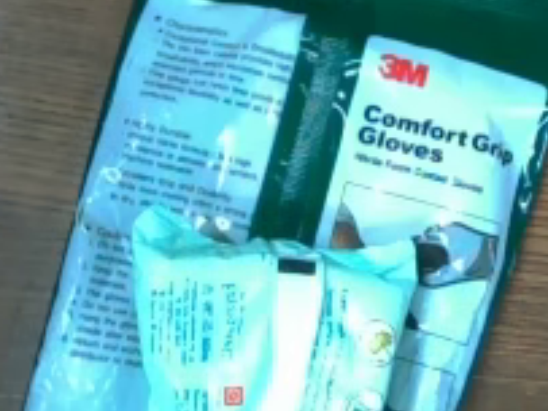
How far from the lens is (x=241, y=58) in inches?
10.79

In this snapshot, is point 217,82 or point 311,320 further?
point 217,82

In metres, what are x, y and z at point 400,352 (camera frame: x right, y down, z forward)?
(0.038, 0.043, 0.260)

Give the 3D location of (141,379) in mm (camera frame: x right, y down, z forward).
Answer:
(-36, 49, 264)

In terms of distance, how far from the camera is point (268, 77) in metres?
0.273

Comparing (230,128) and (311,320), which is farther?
(230,128)

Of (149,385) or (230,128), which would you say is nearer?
(149,385)

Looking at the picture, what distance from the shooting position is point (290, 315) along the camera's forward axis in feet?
0.797

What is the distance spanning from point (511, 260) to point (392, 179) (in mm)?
47

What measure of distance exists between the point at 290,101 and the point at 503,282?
87 mm

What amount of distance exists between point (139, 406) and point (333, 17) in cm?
12.9

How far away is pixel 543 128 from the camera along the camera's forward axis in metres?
0.269

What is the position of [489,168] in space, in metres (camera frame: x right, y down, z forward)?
(0.067, -0.011, 0.265)

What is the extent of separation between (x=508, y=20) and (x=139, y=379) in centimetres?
15.7

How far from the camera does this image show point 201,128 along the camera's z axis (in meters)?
0.273

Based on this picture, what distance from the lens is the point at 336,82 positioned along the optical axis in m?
0.270

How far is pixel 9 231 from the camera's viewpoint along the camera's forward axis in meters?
0.290

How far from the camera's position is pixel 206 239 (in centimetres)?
25.3

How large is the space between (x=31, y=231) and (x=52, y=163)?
0.071ft

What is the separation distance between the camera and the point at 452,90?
268mm

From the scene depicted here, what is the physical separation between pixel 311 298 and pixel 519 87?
9.5cm
